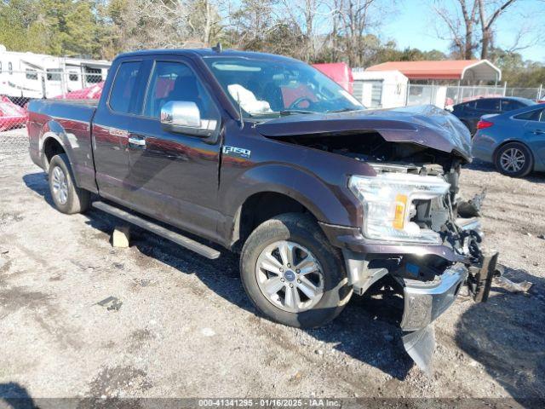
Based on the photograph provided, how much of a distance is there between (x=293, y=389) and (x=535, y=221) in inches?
192

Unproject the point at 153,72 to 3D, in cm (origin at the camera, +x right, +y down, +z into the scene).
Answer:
(-113, -126, 421)

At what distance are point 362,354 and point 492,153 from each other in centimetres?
740

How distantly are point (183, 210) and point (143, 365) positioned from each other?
4.47 feet

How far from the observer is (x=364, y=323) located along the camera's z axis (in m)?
3.41

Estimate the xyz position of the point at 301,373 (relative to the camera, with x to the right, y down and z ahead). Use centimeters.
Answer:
(18, 108, 284)

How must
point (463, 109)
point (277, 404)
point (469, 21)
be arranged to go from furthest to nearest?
point (469, 21) > point (463, 109) > point (277, 404)

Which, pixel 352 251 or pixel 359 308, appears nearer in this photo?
pixel 352 251

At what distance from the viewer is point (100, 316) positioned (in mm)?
3459

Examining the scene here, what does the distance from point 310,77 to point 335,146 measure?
1.54 meters

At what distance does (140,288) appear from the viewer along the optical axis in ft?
12.9

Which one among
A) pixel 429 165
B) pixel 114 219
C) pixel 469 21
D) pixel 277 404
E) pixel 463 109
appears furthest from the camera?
pixel 469 21

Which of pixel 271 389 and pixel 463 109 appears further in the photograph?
pixel 463 109

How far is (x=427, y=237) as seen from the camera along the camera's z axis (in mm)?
2727

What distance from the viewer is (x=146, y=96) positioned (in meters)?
4.22

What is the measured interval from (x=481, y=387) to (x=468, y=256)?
812mm

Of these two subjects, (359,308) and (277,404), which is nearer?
(277,404)

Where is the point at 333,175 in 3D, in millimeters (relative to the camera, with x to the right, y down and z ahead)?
(383, -179, 2787)

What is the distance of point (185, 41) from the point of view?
30547 mm

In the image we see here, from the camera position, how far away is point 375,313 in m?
3.53

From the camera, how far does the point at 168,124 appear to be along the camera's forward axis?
356cm

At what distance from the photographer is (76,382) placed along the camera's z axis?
2717 millimetres

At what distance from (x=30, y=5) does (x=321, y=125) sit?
241ft
